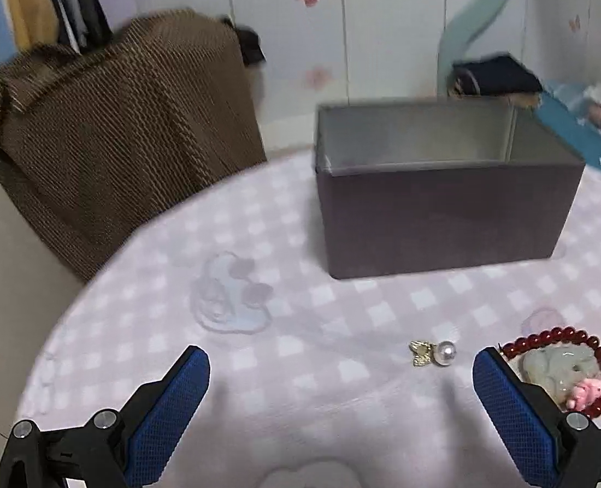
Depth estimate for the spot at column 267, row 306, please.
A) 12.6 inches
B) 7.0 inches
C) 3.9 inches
B

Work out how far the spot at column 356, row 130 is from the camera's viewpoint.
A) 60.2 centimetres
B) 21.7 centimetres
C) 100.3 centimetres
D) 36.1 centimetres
B

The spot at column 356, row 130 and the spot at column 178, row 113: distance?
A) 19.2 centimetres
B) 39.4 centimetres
B

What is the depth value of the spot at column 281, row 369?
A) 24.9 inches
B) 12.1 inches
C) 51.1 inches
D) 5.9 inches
D

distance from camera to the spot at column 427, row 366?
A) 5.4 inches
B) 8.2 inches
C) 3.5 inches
A

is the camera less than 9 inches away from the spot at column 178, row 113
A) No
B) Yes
A

